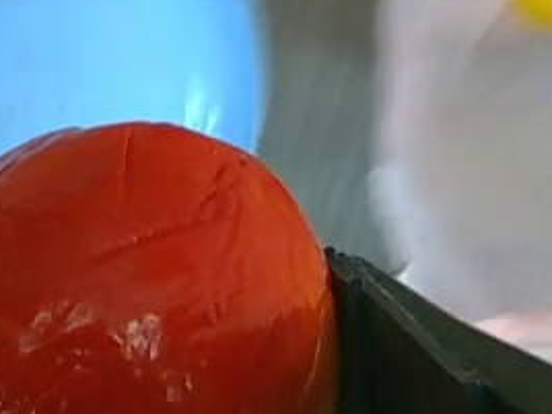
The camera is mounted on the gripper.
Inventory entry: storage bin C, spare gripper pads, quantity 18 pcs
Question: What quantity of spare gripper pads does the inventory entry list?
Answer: The entry lists 18 pcs of spare gripper pads.

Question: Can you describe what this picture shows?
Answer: A close-up view shows a large, rounded red-orange object with a creased, shiny surface, next to a smooth blue object, a dark gripper part and a blurry whitish item on a grey surface.

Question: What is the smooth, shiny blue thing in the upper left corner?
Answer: It looks like part of a blue plastic object with a rounded edge, possibly a plate or bowl.

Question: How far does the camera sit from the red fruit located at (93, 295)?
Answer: about 101 mm

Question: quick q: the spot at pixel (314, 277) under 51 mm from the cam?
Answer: nope

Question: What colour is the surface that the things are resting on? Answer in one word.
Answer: Grey

